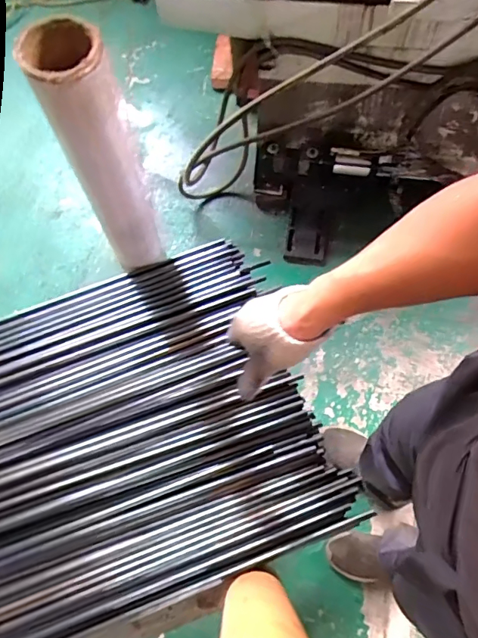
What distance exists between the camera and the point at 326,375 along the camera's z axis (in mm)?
1430

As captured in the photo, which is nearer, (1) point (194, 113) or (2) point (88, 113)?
(2) point (88, 113)

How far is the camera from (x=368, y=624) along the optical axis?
1.185 m

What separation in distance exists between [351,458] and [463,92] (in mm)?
1077

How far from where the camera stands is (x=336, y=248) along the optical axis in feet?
5.226

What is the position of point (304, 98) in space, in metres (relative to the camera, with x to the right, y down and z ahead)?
(0.209, -0.706, 1.524)

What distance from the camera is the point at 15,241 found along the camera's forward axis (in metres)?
1.657

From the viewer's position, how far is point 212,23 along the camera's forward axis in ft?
4.247

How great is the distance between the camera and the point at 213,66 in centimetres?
183.7

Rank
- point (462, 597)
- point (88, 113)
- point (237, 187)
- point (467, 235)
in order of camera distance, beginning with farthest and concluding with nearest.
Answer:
point (237, 187) > point (88, 113) > point (467, 235) > point (462, 597)

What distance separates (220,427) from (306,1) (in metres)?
1.038

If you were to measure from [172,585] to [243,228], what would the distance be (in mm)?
1214

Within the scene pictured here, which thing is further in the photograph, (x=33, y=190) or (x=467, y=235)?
(x=33, y=190)

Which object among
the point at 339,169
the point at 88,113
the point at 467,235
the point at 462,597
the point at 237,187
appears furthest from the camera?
the point at 237,187

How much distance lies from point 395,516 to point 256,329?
0.994m

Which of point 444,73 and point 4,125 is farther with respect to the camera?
point 4,125

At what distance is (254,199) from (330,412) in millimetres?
765

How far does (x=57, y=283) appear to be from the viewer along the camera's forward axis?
61.96 inches

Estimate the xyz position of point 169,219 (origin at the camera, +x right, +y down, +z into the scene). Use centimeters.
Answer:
(-24.0, -34.4, 164.9)

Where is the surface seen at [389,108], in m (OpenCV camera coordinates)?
(0.444, -0.618, 1.404)

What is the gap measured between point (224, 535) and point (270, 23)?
4.003 feet

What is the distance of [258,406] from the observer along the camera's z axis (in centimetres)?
76.5

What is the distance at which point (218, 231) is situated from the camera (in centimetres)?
167.9
